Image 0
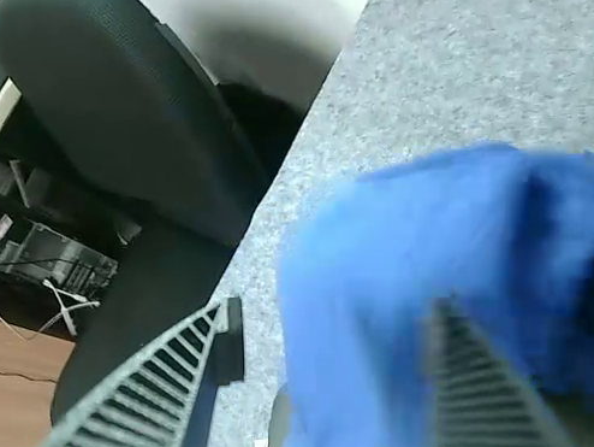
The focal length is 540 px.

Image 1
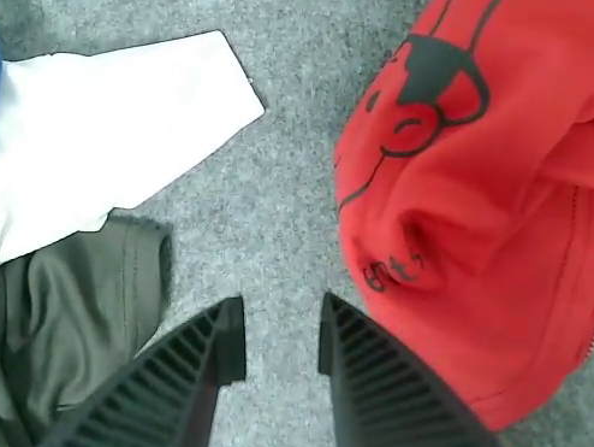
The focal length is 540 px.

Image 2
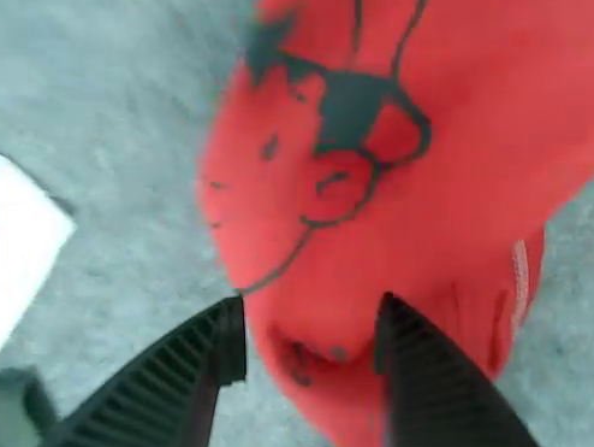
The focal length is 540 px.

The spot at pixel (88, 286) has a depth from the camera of 22 centimeters.
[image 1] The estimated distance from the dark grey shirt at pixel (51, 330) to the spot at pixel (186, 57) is 14 centimeters.
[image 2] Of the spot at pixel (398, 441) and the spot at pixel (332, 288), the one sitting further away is the spot at pixel (332, 288).
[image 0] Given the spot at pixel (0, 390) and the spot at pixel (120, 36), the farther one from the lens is the spot at pixel (0, 390).
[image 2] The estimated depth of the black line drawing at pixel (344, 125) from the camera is 20 centimeters.
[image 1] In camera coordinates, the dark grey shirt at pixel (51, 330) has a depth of 25 centimeters.
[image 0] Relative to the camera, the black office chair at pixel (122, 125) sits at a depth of 67 centimeters.
